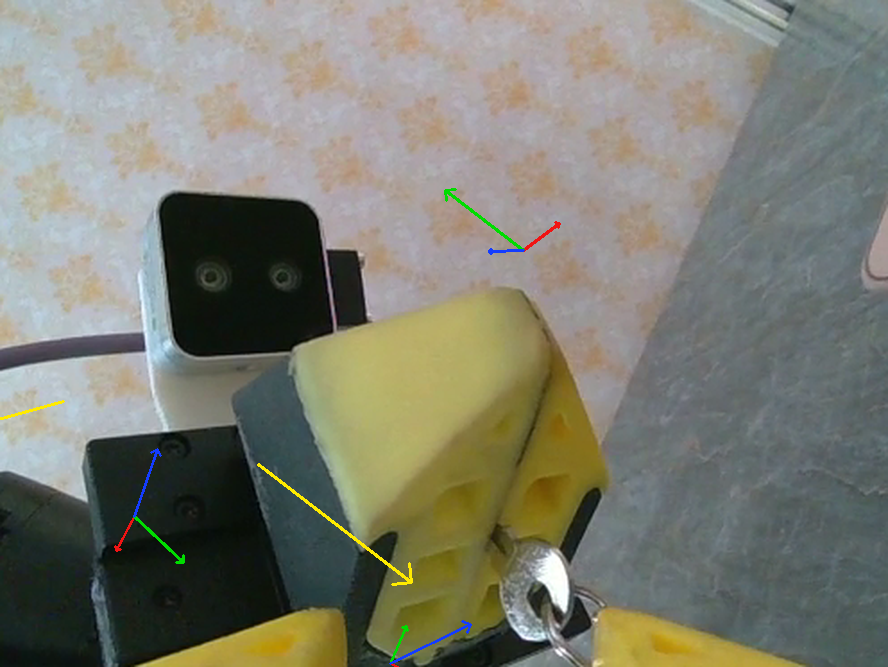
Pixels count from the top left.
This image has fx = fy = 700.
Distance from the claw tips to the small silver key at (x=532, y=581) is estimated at 1.2 in.
